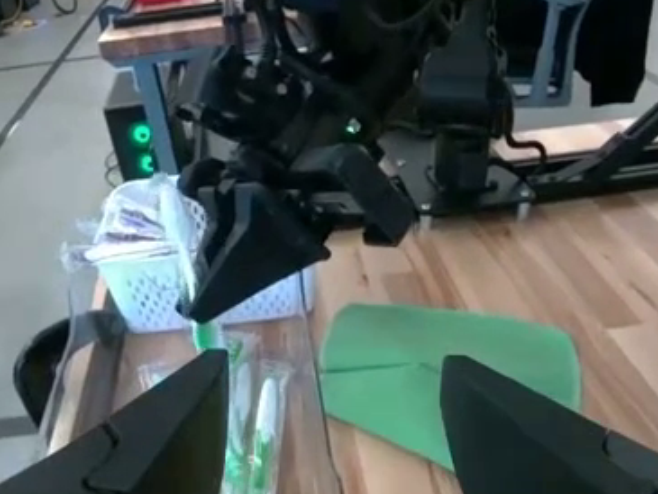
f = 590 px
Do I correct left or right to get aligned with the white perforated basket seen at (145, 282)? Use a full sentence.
To reach the white perforated basket, the hand has to go left.
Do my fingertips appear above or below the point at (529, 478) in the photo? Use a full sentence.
The fingertips appear above the point at (529, 478) in the photo.
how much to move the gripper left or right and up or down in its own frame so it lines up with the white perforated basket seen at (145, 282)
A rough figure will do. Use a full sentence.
It's 0.13 m left and 0.11 m down in the gripper's frame.
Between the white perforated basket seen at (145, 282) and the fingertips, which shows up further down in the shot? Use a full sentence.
The fingertips are further down in the shot.
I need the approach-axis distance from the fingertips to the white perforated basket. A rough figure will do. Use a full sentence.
Counting only the direction the gripper points, the white perforated basket is ahead of the jaw tips by 0.36 m.
